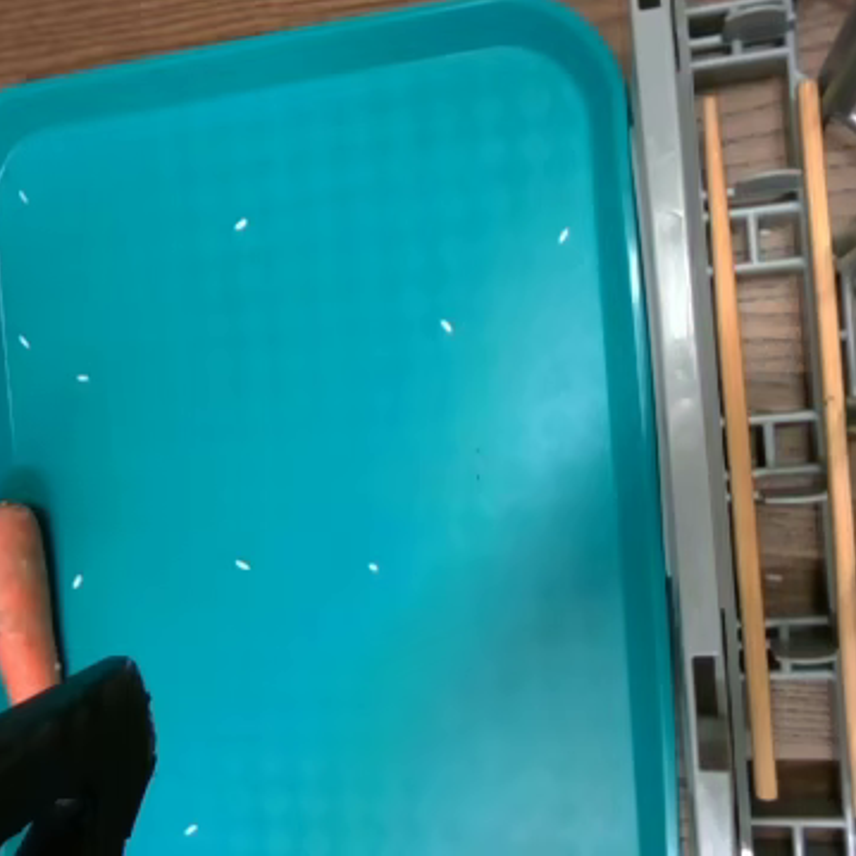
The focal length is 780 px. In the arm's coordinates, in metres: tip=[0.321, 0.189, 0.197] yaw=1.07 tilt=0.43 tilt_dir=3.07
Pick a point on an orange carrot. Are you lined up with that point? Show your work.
Orange carrot: pixel (5, 554)
Going straight down, the gripper lands at: (618, 496)
Error right in the image ≈ -0.255 m
Error up in the image ≈ -0.031 m
Image right, in the arm's axes = (cos(yaw), sin(yaw)) = (cos(1.07), sin(1.07)) = (0.480, 0.877)
Image up, in the arm's axes = (-sin(yaw), cos(yaw)) = (-0.877, 0.480)
Move = error right × image right + error up × image up = -0.255 × (0.480, 0.877) + (-0.031) × (-0.877, 0.480) = (-0.095, -0.239) m
New position = tip + move = (0.321, 0.189) + (-0.095, -0.239) = (0.226, -0.050) m
Distance to move = √((-0.095)² + (-0.239)²) = 0.257 m
Lined up (within 0.02 m)? 0.257 ≥ 0.02, so no
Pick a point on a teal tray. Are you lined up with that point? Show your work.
Teal tray: pixel (301, 335)
Going straight down, the gripper lands at: (618, 496)
Error right in the image ≈ -0.129 m
Error up in the image ≈ 0.061 m
Image right, in the arm's axes = (cos(yaw), sin(yaw)) = (cos(1.07), sin(1.07)) = (0.480, 0.877)
Image up, in the arm's axes = (-sin(yaw), cos(yaw)) = (-0.877, 0.480)
Move = error right × image right + error up × image up = -0.129 × (0.480, 0.877) + 0.061 × (-0.877, 0.480) = (-0.115, -0.084) m
New position = tip + move = (0.321, 0.189) + (-0.115, -0.084) = (0.206, 0.105) m
Distance to move = √((-0.115)² + (-0.084)²) = 0.142 m
Lined up (within 0.02 m)? 0.142 ≥ 0.02, so no
